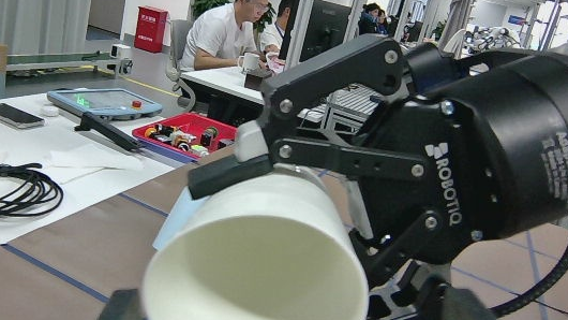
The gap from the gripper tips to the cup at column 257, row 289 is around 1.6in.
